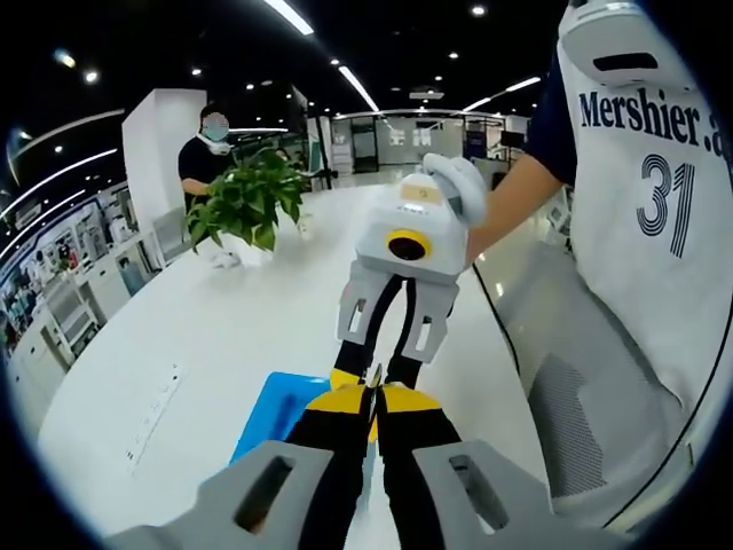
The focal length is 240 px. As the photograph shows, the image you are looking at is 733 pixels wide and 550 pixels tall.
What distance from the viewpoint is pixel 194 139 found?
96.9 centimetres

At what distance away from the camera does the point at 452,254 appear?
5.70 inches

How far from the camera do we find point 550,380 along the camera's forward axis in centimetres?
25.8

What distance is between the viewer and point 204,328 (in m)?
0.441

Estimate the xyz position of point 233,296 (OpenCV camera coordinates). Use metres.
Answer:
(-0.350, 0.054, 0.547)

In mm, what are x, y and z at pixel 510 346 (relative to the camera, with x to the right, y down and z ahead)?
(234, 119, 338)

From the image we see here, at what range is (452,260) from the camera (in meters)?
0.148

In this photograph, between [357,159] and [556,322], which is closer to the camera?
[556,322]

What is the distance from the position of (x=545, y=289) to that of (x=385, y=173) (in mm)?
6087

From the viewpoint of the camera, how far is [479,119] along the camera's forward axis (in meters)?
4.796

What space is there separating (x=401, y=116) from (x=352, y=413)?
21.908 ft

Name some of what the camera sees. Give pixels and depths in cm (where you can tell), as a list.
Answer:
- green plant (246,202): 51.5 cm
- white shirt (653,218)

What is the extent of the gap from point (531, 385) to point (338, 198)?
136.4 centimetres

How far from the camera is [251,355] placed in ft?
1.226

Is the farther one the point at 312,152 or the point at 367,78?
the point at 367,78

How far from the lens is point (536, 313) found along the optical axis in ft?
1.078

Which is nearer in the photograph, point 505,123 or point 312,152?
point 312,152

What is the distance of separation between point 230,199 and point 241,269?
237 mm
